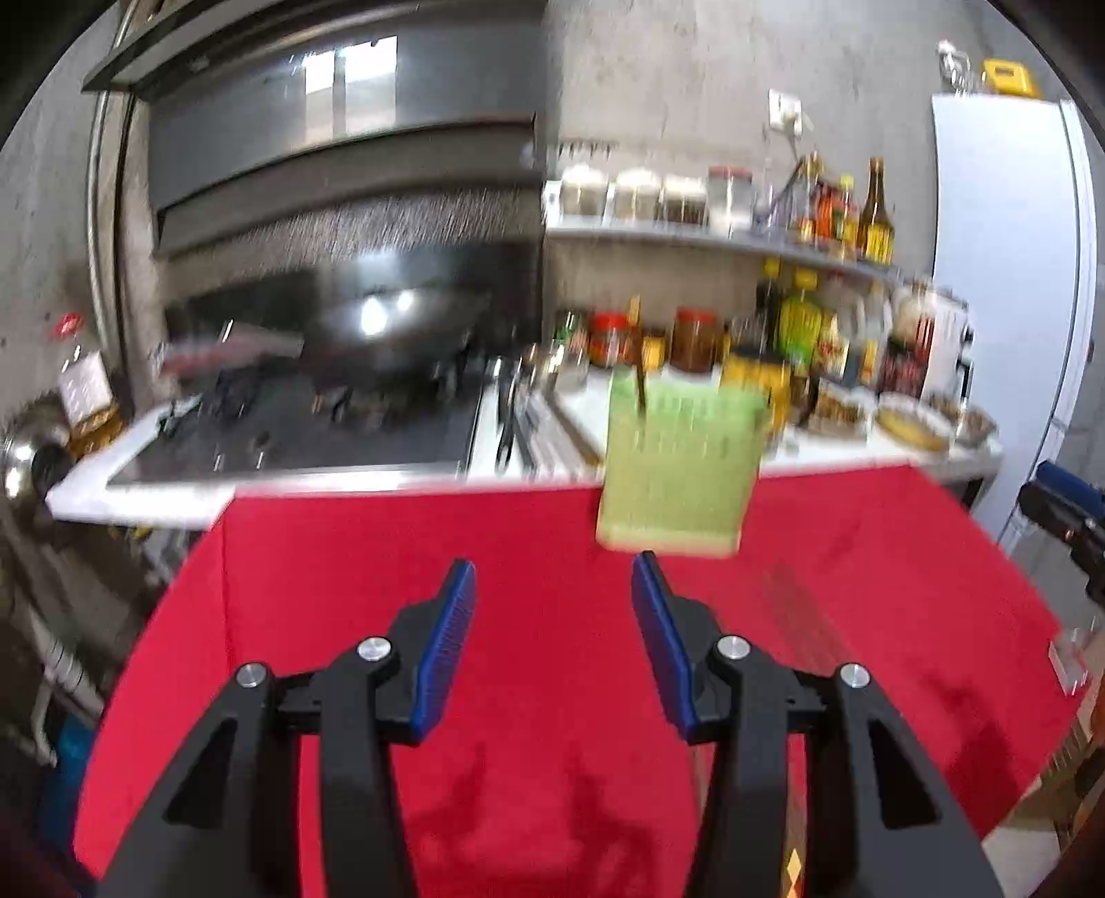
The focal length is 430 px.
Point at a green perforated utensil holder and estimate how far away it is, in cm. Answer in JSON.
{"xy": [681, 465], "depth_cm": 34.3}
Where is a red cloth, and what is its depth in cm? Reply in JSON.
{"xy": [550, 780], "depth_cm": 20.5}
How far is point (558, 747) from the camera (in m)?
0.226
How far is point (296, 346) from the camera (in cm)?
43.3
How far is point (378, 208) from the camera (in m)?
0.659
